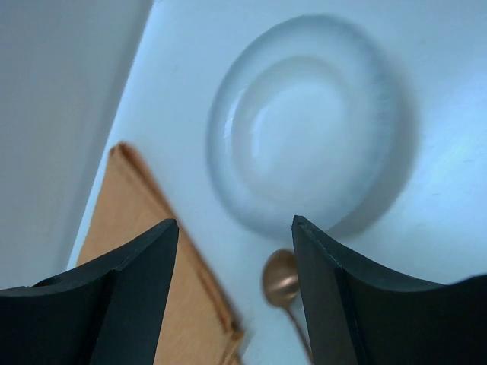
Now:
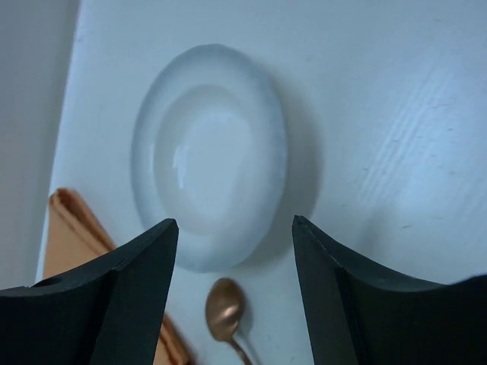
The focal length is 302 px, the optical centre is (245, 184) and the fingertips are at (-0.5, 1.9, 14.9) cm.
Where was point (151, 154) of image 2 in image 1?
[231, 117]
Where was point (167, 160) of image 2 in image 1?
[246, 125]
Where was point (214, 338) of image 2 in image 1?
[269, 303]
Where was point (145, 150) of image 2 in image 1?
[226, 112]
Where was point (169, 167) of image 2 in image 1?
[246, 132]
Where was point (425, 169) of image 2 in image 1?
out of view
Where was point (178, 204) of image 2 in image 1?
[250, 169]
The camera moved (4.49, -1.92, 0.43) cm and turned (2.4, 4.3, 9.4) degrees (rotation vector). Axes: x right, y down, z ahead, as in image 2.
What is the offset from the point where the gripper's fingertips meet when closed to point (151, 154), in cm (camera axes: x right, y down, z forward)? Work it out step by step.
Match in image 1: (231, 117)
Lens distortion: small
Without the rotation = (231, 117) rotated by (-2.4, -4.3, -9.4) degrees = (199, 135)
Disparity in x = 199 - 151 = 48 px
Pixels from centre = 199 - 245 = -46 px
Depth = (focal length × move right - pixels from centre × move ahead) / disparity = (302 × 4.49 - (-46) × 0.43) / 48 = (1355.98 - (-19.78)) / 48 = 1375.76 / 48 = 28.7 cm
Right of the camera = (x - centre x) × depth / focal length = (151 - 245) × 28.7 / 302 = -8.9 cm
Down from the camera = (y - centre y) × depth / focal length = (154 - 184) × 28.7 / 302 = -2.9 cm
From the fingertips = (right, down, depth) - fingertips = (-8.9, -2.9, 28.7) - (-0.5, 1.9, 14.9) = (-8.4, -4.8, 13.8) cm
Between the fingers? no
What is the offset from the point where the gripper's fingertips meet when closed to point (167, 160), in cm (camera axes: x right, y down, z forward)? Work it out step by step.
Match in image 1: (246, 125)
Lens distortion: small
Without the rotation = (246, 125) rotated by (-2.4, -4.3, -9.4) degrees = (215, 140)
Disparity in x = 215 - 167 = 48 px
Pixels from centre = 215 - 245 = -30 px
Depth = (focal length × move right - pixels from centre × move ahead) / disparity = (302 × 4.49 - (-30) × 0.43) / 48 = (1355.98 - (-12.9)) / 48 = 1368.88 / 48 = 28.5 cm
Right of the camera = (x - centre x) × depth / focal length = (167 - 245) × 28.5 / 302 = -7.4 cm
Down from the camera = (y - centre y) × depth / focal length = (160 - 184) × 28.5 / 302 = -2.3 cm
From the fingertips = (right, down, depth) - fingertips = (-7.4, -2.3, 28.5) - (-0.5, 1.9, 14.9) = (-6.9, -4.2, 13.6) cm
Between the fingers? no
